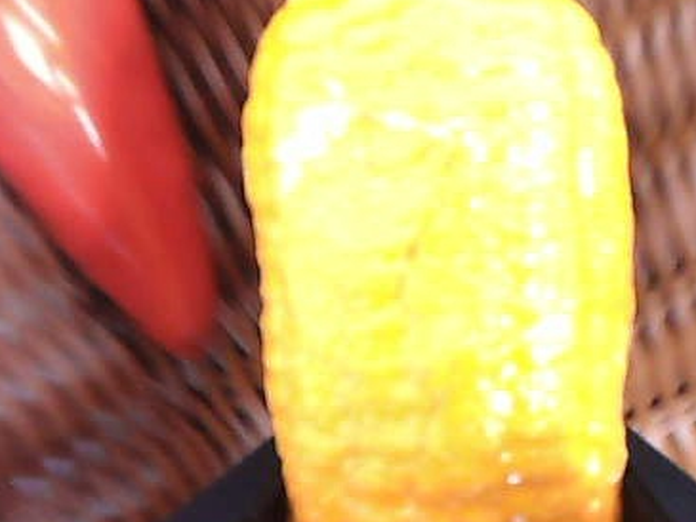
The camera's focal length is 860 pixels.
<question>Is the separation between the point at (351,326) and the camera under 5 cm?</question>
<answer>nope</answer>
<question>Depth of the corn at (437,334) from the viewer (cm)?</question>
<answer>9.0 cm</answer>
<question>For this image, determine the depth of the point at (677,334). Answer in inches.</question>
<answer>6.1 in</answer>
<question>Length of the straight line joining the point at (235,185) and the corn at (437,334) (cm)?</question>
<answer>7.5 cm</answer>
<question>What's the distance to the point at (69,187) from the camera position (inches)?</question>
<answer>5.4 in</answer>
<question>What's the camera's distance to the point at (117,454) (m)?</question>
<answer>0.147 m</answer>
